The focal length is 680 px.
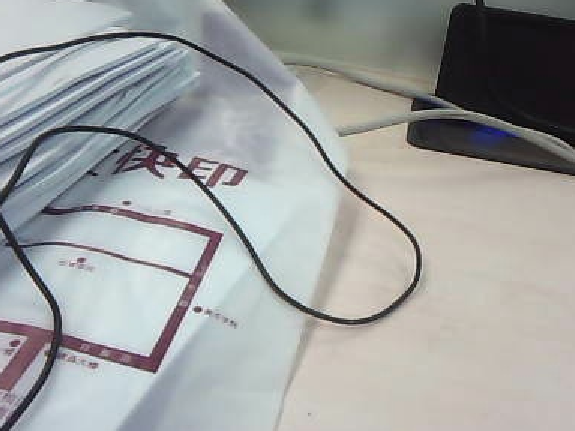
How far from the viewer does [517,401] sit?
30.7cm

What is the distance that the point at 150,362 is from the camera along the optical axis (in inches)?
11.03

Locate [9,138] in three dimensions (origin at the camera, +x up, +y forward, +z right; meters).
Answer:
(0.035, 0.320, -0.126)

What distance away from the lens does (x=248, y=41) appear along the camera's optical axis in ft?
1.58

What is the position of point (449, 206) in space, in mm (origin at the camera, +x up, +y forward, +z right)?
(6, 450, 109)

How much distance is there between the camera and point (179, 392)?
0.28m

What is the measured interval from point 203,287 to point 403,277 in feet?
0.39

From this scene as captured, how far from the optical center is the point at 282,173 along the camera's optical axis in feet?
1.35

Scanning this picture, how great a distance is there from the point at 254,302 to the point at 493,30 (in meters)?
0.38

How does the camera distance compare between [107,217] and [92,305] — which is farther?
[107,217]

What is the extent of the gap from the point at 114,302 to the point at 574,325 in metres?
0.23

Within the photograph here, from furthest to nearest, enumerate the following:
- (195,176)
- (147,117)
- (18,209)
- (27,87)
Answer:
(147,117)
(195,176)
(27,87)
(18,209)

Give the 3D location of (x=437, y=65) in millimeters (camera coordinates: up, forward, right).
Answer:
(142, 636, 142)

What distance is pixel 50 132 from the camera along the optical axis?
0.33 metres

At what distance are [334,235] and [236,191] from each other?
6.7cm

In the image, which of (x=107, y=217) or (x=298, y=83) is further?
(x=298, y=83)

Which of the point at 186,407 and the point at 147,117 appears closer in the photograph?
the point at 186,407

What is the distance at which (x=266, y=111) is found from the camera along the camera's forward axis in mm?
449

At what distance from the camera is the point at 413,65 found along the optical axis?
2.104 feet

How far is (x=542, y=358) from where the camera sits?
332 mm

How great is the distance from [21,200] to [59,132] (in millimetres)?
38

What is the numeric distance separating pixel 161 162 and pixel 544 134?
11.93 inches

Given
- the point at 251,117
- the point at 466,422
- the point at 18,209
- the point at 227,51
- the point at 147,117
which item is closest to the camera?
the point at 466,422
